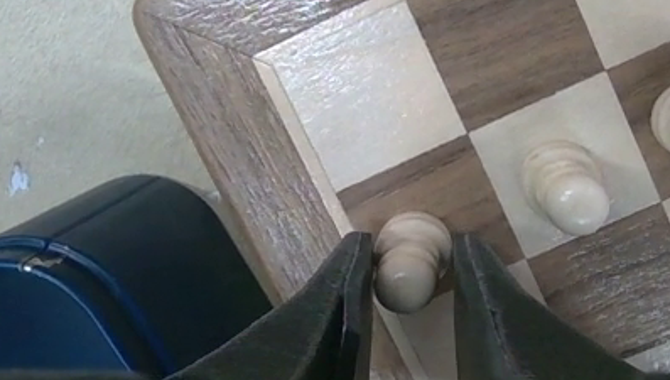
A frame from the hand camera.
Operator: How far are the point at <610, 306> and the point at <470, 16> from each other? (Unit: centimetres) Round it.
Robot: Around 7 cm.
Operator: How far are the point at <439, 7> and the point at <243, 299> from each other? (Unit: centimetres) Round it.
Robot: Around 8 cm.
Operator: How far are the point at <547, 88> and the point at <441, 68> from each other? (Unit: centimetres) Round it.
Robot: Around 2 cm.
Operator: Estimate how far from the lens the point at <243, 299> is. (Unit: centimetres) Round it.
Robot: Around 18 cm.
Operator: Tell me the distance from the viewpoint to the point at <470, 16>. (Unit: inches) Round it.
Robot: Around 6 in.
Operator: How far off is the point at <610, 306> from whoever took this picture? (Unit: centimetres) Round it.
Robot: Around 15 cm.
